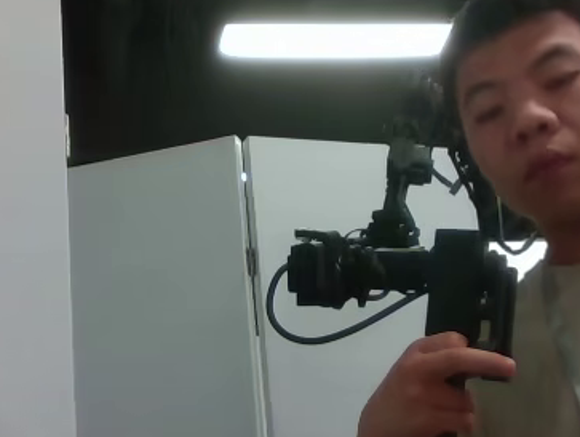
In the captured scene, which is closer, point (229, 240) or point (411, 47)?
point (229, 240)

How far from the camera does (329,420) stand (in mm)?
1347

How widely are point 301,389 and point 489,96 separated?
1.970 feet

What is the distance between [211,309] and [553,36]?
69.4 centimetres

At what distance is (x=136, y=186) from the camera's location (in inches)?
58.71

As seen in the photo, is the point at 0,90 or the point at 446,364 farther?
the point at 0,90

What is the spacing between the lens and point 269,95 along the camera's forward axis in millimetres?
4846

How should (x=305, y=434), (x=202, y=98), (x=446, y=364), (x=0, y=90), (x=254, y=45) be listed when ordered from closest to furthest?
(x=446, y=364) → (x=0, y=90) → (x=305, y=434) → (x=254, y=45) → (x=202, y=98)

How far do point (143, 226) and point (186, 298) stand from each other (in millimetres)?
139

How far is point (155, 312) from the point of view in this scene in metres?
1.418

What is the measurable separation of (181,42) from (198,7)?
25.3cm

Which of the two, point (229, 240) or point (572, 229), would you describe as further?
point (229, 240)

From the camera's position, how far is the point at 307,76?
15.485 feet

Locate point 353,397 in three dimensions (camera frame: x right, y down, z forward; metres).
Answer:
(0.090, 0.253, 1.364)

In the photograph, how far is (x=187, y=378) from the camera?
1373mm

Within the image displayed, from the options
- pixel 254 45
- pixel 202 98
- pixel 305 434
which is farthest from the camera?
pixel 202 98

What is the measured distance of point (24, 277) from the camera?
0.843 metres

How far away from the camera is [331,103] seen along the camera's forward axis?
490.3 centimetres

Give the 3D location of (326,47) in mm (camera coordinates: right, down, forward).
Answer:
(146, -686, 3975)

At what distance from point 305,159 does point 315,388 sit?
13.88 inches

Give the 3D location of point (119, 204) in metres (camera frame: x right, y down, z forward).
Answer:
(-0.263, -0.022, 1.491)

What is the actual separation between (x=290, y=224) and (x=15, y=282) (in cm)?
64.9

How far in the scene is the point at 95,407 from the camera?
1.397m
